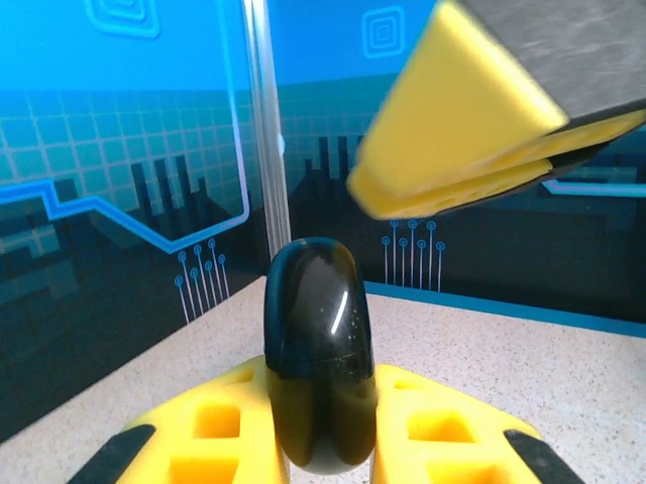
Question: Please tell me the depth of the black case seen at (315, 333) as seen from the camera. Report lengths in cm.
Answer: 6.5 cm

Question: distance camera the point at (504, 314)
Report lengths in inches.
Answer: 26.8 in

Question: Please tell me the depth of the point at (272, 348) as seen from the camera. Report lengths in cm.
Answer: 6.8 cm

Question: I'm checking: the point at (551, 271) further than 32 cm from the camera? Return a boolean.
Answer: true

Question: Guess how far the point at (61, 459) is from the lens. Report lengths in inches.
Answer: 17.3 in

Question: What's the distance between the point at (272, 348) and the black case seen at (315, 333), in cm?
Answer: 0.9 cm

